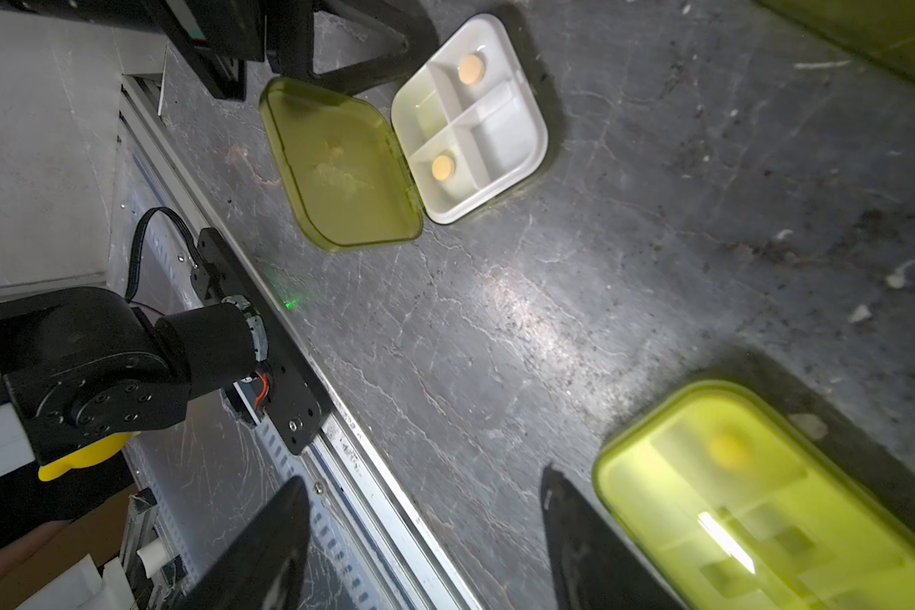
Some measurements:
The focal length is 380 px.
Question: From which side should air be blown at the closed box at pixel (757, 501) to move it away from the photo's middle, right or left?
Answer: Left.

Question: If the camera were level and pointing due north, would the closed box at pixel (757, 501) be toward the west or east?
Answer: East.

